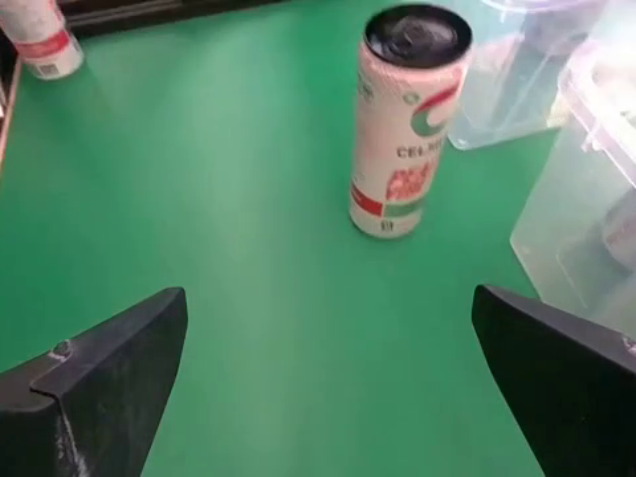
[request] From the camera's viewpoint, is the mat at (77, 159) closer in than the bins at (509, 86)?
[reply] No.
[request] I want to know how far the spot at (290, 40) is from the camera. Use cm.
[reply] Approximately 46.6 centimeters.
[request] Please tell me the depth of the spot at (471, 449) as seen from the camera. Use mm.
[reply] Approximately 256 millimeters.
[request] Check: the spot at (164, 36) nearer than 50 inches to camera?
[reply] Yes.
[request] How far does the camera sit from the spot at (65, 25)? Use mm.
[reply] Approximately 421 millimeters.
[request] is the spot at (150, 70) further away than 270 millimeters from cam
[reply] Yes.
